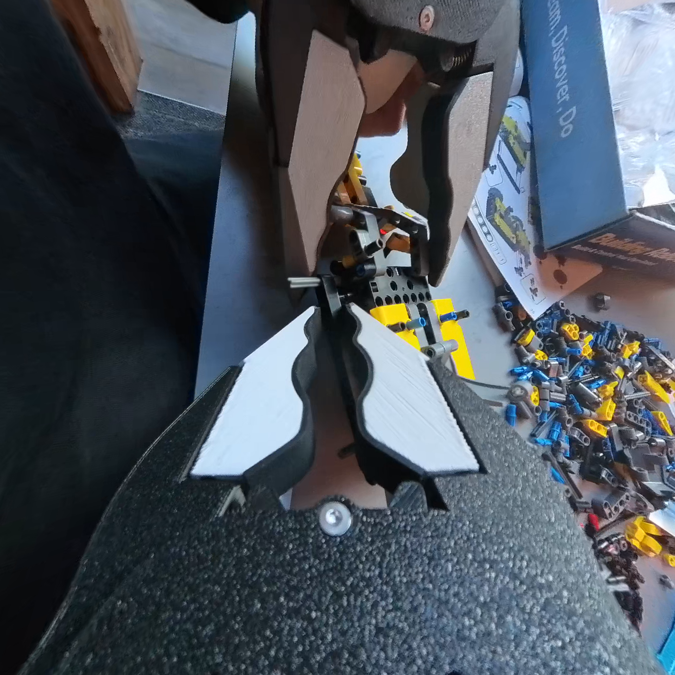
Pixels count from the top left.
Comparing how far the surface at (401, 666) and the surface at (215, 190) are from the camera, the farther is the surface at (215, 190).
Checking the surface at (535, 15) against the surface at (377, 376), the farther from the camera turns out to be the surface at (535, 15).
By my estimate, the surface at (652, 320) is 11.1 inches from the camera.
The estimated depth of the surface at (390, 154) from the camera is 8.5 inches.
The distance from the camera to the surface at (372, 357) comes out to 3.9 inches.
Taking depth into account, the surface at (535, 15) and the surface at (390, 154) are 8.0 inches apart.
